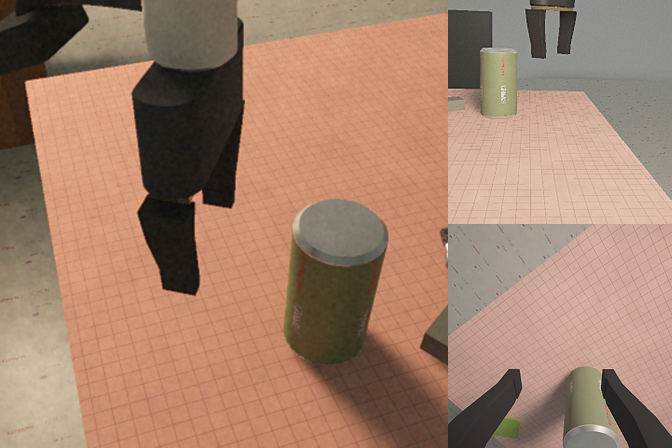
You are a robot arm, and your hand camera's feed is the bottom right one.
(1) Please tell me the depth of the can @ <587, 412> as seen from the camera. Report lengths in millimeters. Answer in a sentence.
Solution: The can @ <587, 412> appears at a camera distance of 182 millimeters.
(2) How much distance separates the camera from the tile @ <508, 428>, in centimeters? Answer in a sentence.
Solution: The distance between the lens and the tile @ <508, 428> is 35.1 centimeters.
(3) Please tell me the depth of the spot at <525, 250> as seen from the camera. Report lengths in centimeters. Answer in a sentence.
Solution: Looking through the camera, the spot at <525, 250> is about 75.9 centimeters away.
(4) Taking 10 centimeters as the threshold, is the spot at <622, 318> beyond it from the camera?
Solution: yes
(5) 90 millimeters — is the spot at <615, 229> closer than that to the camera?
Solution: no
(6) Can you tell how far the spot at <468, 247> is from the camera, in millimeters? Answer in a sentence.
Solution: In camera coordinates, the spot at <468, 247> has a depth of 781 millimeters.
